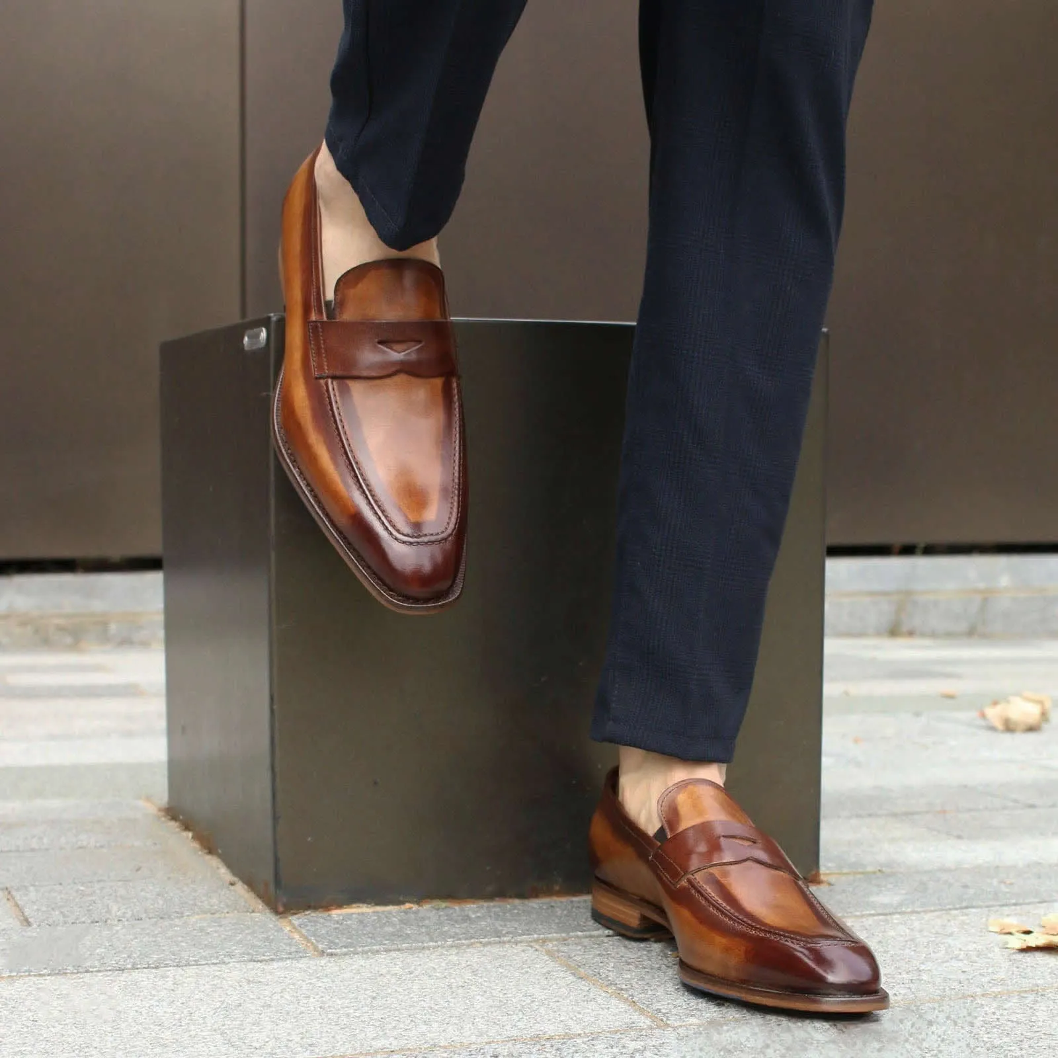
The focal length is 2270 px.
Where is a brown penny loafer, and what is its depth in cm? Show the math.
Location: (373, 415)
Edges: (313, 155), (421, 611)
Size in pixels = √((421 − 313)² + (611 − 155)²) = 469 px
Real size ≈ 27.9 cm
Depth = focal length × real size ÷ size in pixels = 2270 × 27.9 ÷ 469 = 135.0 cm
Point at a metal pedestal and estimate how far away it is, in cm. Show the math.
Location: (457, 687)
Edges: (166, 634), (817, 645)
Size in pixels = √((817 − 166)² + (645 − 634)²) = 651 px
Real size ≈ 43.1 cm
Depth = focal length × real size ÷ size in pixels = 2270 × 43.1 ÷ 651 = 150.3 cm
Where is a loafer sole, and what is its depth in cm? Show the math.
Location: (659, 929)
Edges: (592, 906), (883, 1010)
Size in pixels = √((883 − 592)² + (1010 − 906)²) = 309 px
Real size ≈ 18.7 cm
Depth = focal length × real size ÷ size in pixels = 2270 × 18.7 ÷ 309 = 137.4 cm
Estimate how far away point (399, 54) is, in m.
1.304
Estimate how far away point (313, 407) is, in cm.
134.7
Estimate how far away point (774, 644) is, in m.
1.553
